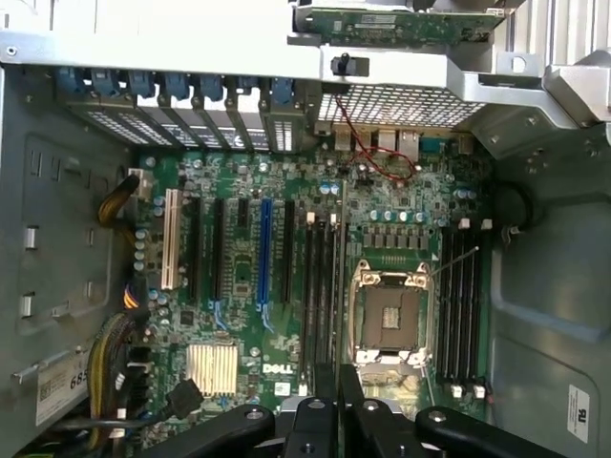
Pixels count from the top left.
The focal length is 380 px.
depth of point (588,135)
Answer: 8.3 inches.
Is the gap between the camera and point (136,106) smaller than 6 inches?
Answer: No.
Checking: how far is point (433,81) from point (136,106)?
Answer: 6.8 inches.
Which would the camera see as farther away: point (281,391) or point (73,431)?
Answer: Point (281,391).
